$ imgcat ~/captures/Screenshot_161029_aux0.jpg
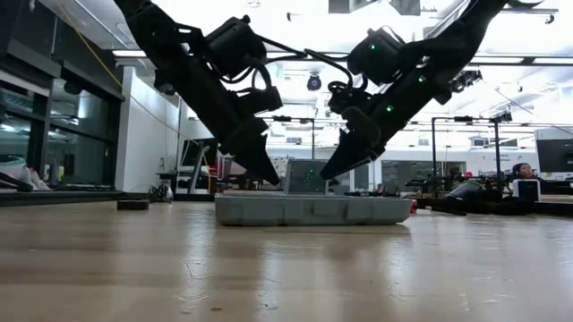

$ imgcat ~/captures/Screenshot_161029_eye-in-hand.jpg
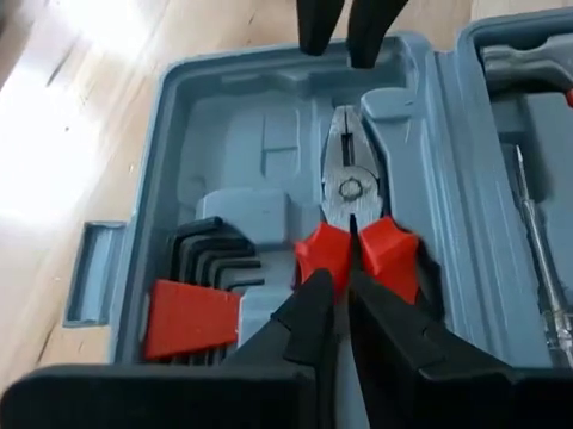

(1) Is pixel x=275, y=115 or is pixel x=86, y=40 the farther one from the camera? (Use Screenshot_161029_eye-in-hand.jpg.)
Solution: pixel x=86, y=40
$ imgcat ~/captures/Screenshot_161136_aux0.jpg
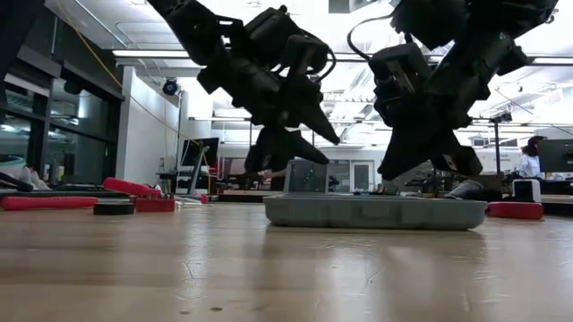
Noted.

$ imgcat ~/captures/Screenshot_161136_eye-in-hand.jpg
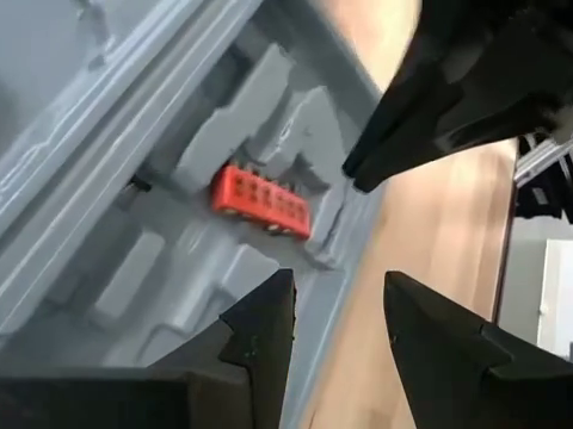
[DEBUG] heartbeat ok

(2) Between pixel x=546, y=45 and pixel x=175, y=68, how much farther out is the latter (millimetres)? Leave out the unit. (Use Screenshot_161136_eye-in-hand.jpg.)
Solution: 37
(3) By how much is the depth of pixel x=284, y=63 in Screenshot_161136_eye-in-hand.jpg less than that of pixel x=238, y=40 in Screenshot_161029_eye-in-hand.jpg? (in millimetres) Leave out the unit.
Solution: 42
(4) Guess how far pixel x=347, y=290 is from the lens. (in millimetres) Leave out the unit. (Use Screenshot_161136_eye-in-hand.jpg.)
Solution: 216
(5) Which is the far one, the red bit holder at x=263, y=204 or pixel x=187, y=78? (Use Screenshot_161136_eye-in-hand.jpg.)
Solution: red bit holder at x=263, y=204
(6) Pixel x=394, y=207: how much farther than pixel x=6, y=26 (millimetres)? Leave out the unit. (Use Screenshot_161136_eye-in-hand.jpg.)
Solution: 159
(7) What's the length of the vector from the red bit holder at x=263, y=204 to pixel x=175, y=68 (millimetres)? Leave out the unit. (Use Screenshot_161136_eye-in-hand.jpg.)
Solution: 63
